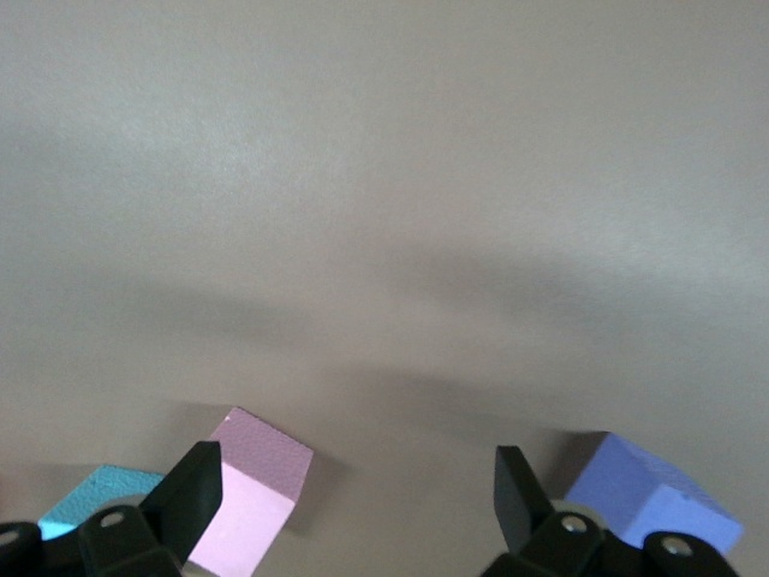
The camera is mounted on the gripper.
Query: Suppose the photo fades out column by column, beginning on the right. Is the pink block at 266,465 gone before the middle of the picture?
Result: No
Query: Would denying that the pink block at 266,465 is to the left of the purple block at 642,495 be a mistake?
Result: Yes
Query: Starting at the light blue block at 111,483 in the picture, which horizontal direction leads toward the purple block at 642,495, left or right?
Result: Right
Query: Suppose a robot must pull the light blue block at 111,483, not push it, so it ends up further off-centre in the image. Which side of the light blue block at 111,483 should the gripper hold, right or left?
Result: Left
